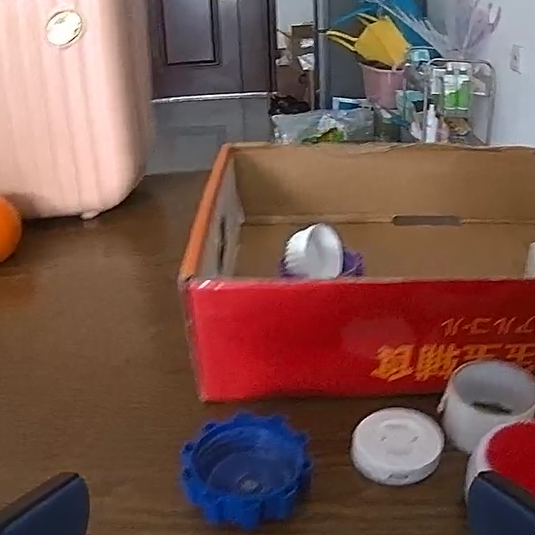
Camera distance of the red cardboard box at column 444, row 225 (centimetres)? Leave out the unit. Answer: 48.4
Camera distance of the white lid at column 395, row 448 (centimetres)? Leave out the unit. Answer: 26.1
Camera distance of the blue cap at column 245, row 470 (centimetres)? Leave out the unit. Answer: 25.5
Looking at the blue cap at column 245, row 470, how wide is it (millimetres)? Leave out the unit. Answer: 53
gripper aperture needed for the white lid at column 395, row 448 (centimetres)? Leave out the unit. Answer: 4.2
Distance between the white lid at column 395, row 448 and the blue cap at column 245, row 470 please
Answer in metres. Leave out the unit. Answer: 0.068
